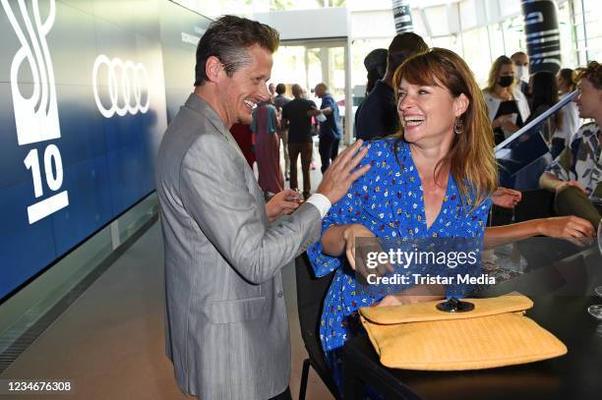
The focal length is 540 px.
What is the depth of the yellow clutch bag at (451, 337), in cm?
97.7
